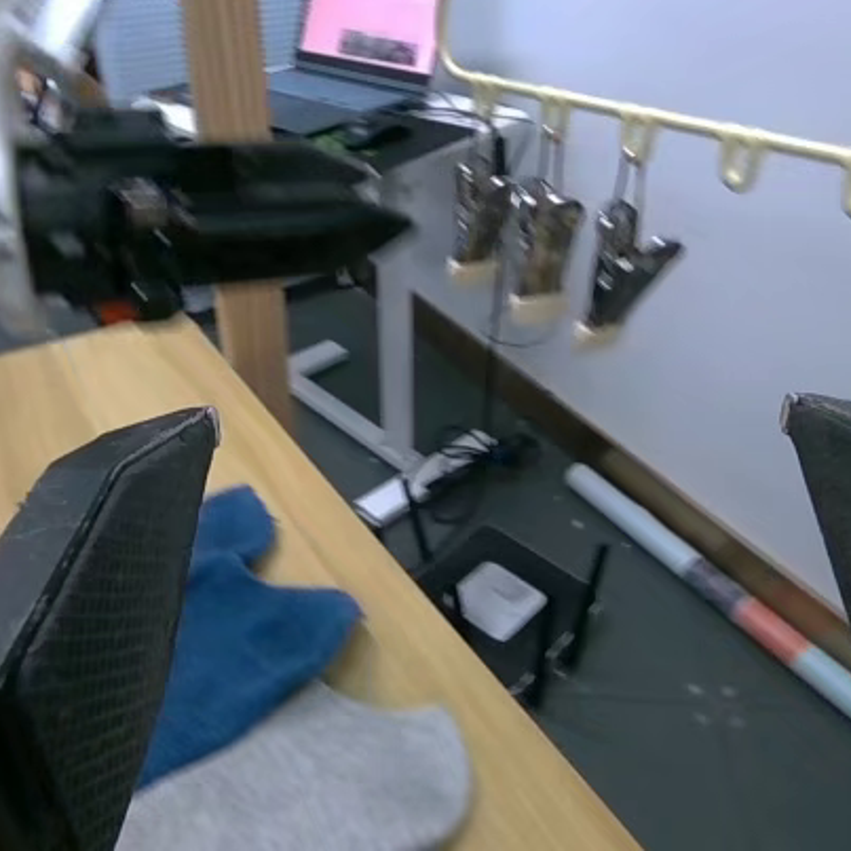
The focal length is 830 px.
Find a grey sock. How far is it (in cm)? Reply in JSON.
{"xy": [334, 776], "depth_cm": 32.7}
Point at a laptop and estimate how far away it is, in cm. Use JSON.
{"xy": [385, 53], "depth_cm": 138.2}
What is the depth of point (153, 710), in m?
0.08
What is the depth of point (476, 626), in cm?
111.3
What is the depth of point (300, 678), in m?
0.35
